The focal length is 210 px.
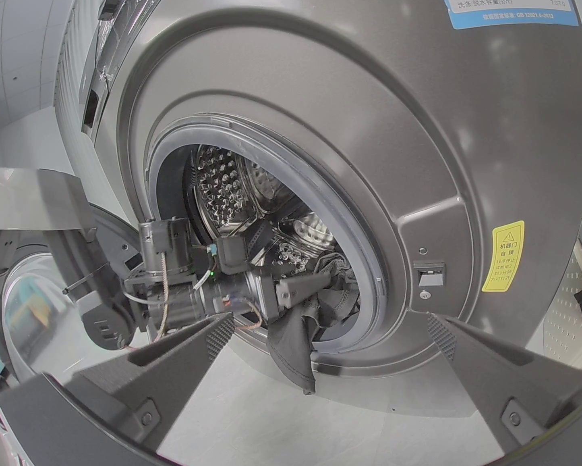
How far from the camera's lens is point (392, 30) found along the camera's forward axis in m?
0.055

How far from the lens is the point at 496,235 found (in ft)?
0.258

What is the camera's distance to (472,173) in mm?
72

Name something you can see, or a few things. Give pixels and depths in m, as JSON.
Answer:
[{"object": "cloth", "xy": [293, 346], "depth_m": 0.244}]

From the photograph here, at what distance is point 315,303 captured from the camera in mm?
249

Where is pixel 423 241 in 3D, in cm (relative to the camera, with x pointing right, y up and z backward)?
(8.0, -0.6, -11.2)

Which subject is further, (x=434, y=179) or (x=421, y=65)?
(x=434, y=179)

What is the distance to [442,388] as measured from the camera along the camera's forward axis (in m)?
0.200

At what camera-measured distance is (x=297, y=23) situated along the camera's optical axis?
0.235 ft

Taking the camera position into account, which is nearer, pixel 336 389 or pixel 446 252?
pixel 446 252

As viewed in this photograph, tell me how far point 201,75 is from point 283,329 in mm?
267

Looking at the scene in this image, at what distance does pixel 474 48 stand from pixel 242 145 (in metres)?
0.139

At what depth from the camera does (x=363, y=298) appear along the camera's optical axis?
16.4cm

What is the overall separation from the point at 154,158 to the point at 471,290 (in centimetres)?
30.7

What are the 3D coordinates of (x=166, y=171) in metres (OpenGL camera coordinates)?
(-0.147, 0.068, -0.224)

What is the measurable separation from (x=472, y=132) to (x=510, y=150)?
0.021 m

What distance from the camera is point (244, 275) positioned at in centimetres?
24.6

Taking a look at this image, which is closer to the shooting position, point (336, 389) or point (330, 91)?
point (330, 91)
